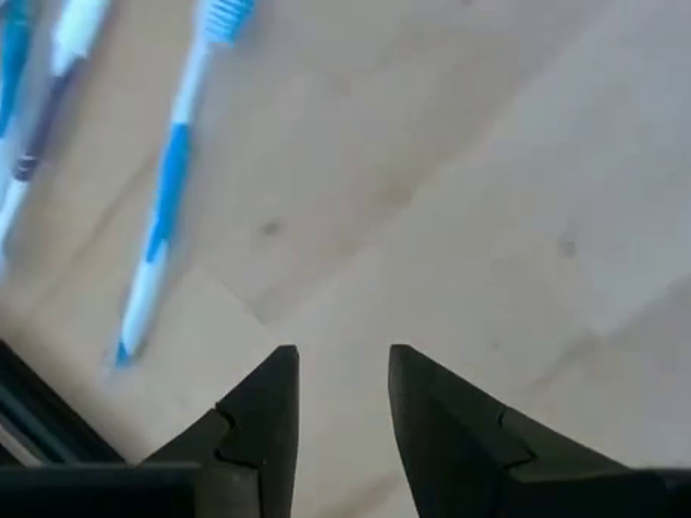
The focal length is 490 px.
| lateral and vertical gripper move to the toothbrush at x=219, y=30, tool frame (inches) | left 1.6, then up 3.2 |
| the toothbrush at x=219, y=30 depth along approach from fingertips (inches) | 4.4 |
